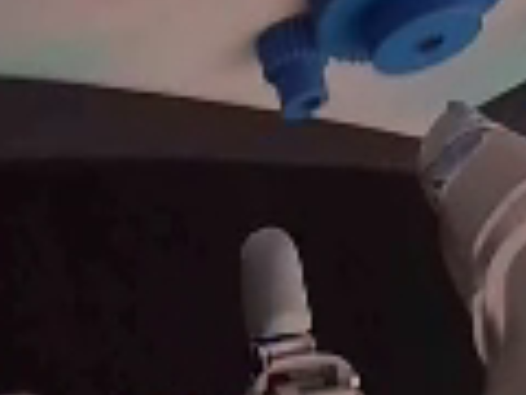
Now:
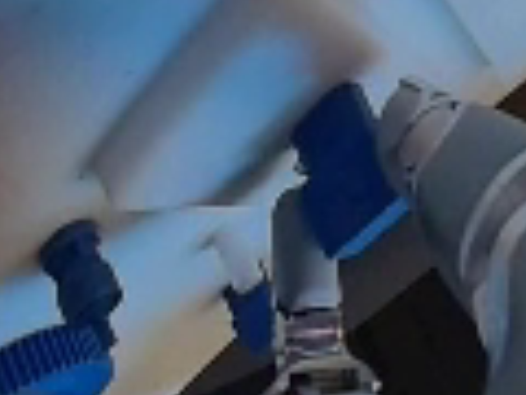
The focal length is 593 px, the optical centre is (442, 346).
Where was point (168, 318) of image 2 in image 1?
[521, 0]
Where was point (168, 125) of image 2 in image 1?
out of view
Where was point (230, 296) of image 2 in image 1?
out of view
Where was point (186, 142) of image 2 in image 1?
out of view
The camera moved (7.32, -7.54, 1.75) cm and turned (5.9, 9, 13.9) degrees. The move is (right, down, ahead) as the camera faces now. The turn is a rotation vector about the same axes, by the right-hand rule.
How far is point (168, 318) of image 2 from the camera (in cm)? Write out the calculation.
In image 1: (521, 0)
Lens distortion: too large to triangulate
Depth ≈ 20.4 cm
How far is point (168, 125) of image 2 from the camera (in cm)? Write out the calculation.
In image 1: out of view, so can't triangulate
Depth ≈ 9.4 cm
